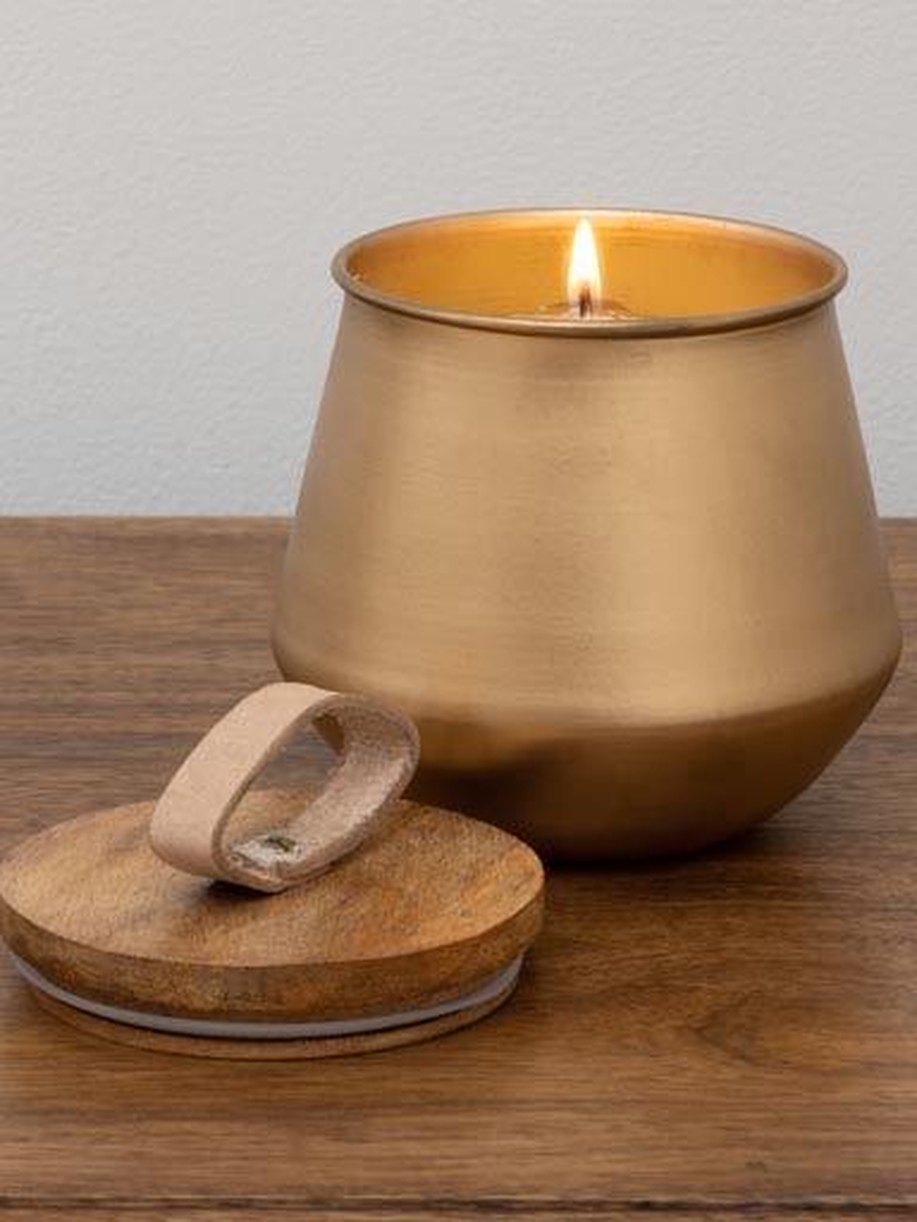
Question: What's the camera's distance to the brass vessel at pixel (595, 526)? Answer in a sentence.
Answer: The camera sees the brass vessel at pixel (595, 526) at a depth of 732 mm.

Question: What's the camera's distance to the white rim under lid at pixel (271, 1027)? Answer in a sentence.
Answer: The camera sees the white rim under lid at pixel (271, 1027) at a depth of 695 mm.

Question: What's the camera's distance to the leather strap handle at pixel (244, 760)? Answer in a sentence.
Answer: The camera sees the leather strap handle at pixel (244, 760) at a depth of 702 mm.

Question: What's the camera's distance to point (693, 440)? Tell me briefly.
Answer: The camera sees point (693, 440) at a depth of 735 mm.

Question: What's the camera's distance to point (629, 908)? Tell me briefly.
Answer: The camera sees point (629, 908) at a depth of 760 mm.

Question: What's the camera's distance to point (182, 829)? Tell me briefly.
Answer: The camera sees point (182, 829) at a depth of 699 mm.

